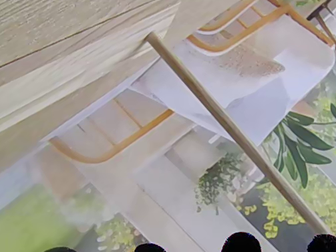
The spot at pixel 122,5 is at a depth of 38.3 cm.
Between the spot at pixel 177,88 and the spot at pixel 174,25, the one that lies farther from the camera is the spot at pixel 177,88.
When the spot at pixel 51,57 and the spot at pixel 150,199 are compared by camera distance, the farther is the spot at pixel 150,199.
